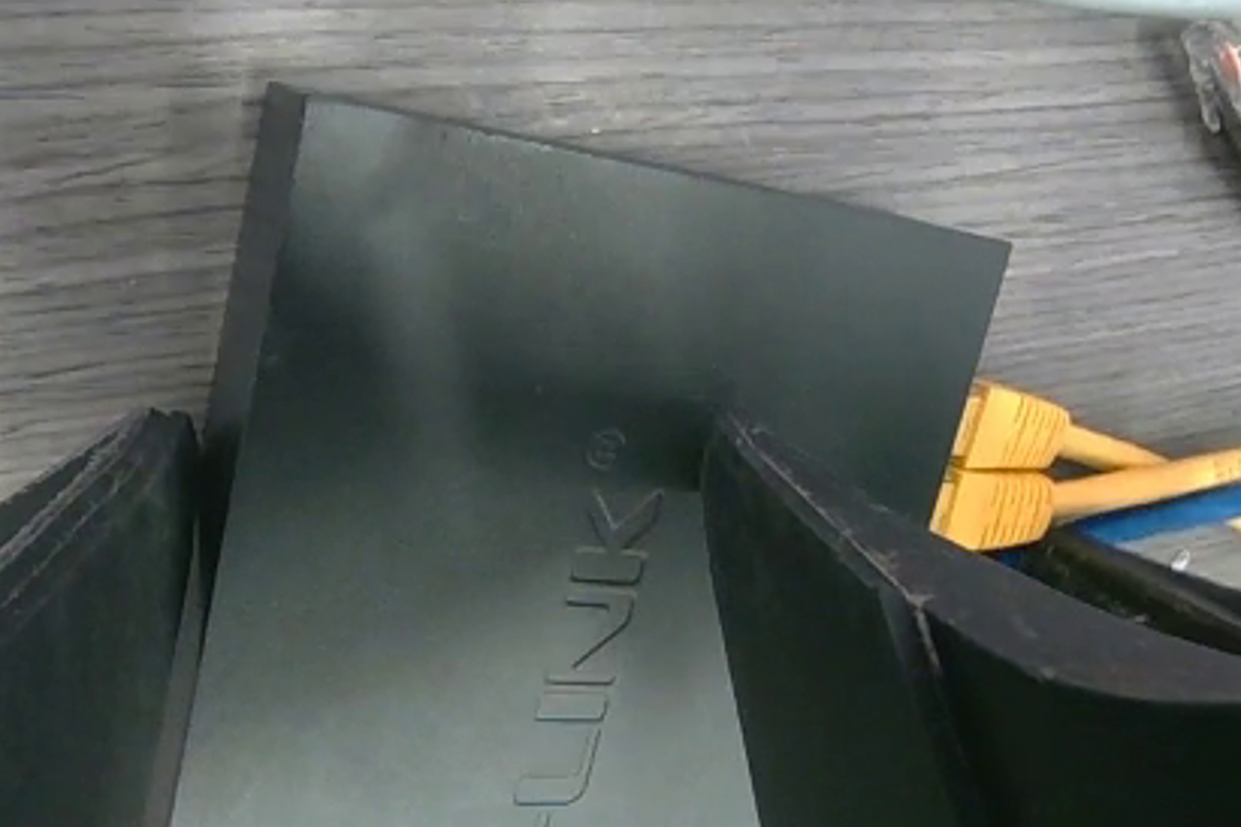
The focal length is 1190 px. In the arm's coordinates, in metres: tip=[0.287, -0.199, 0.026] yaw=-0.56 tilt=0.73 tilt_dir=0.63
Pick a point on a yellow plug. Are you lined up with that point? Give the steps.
Yellow plug: pixel (1010, 433)
Spot straight below the gripper: (447, 450)
Gap right in the image ≈ 0.090 m
Gap up in the image ≈ -0.008 m
Image right, in the arm's axes = (cos(yaw), sin(yaw)) = (cos(-0.56), sin(-0.56)) = (0.847, -0.531)
Image up, in the arm's axes = (-sin(yaw), cos(yaw)) = (0.531, 0.847)
Move = gap right × image right + gap up × image up = 0.090 × (0.847, -0.531) + (-0.008) × (0.531, 0.847) = (0.072, -0.055) m
Goal = tip + move = (0.287, -0.199) + (0.072, -0.055) = (0.359, -0.254) m
Distance to move = √(0.072² + (-0.055)²) = 0.091 m
Lined up (within 0.02 m)? 0.091 ≥ 0.02, so no
